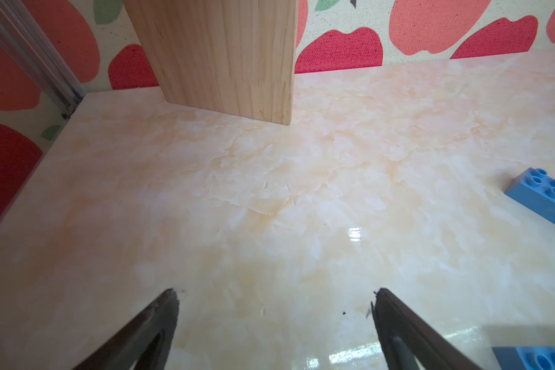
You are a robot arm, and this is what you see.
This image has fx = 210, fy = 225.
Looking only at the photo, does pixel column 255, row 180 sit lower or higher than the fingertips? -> Pixel column 255, row 180 is higher in the photo.
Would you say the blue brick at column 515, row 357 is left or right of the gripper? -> The blue brick at column 515, row 357? right.
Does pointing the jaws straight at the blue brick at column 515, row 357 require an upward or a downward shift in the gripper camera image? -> Down, in the image.
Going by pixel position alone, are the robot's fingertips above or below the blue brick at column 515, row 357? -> The robot's fingertips appear above the blue brick at column 515, row 357 in the image.
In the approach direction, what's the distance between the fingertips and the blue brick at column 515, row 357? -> About 1.0cm along the axis.
